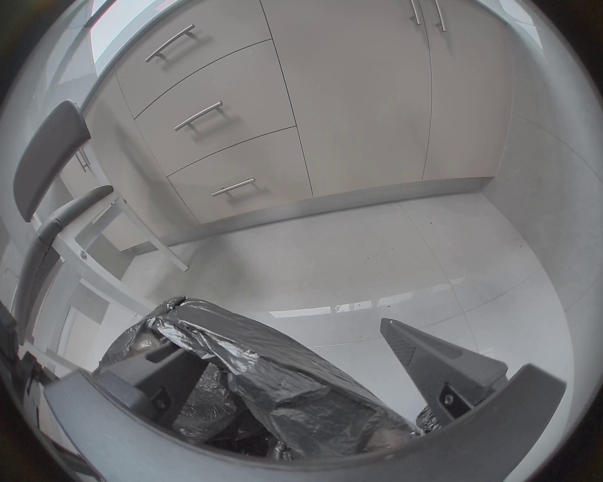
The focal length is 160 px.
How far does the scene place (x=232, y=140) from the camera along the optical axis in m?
0.369

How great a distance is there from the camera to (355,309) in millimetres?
355

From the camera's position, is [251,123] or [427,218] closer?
[251,123]

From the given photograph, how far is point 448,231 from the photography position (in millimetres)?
427

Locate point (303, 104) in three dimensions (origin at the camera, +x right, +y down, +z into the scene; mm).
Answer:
(4, -321, 313)

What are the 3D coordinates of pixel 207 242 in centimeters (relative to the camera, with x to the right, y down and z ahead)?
(-42.9, 0.6, 67.5)

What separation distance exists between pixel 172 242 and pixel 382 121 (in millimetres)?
1008

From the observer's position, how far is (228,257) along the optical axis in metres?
0.576

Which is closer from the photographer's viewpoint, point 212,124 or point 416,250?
point 212,124

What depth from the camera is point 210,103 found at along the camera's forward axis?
0.290 meters

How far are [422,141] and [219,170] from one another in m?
0.603

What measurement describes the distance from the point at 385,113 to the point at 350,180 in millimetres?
213

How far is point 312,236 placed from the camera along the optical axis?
0.551 metres

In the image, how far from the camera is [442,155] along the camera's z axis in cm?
37.2

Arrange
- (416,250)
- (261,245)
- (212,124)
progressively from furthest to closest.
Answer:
(261,245) > (416,250) > (212,124)

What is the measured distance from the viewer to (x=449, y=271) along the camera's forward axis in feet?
1.124

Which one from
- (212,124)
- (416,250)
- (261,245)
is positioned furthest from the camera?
(261,245)

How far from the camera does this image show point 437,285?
1.092 feet

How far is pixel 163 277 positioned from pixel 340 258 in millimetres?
758

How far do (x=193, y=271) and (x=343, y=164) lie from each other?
0.657 meters

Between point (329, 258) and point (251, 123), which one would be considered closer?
point (251, 123)

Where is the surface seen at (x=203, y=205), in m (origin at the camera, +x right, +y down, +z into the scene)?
(-0.347, -0.128, 0.518)

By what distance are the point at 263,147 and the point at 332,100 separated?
0.209 meters
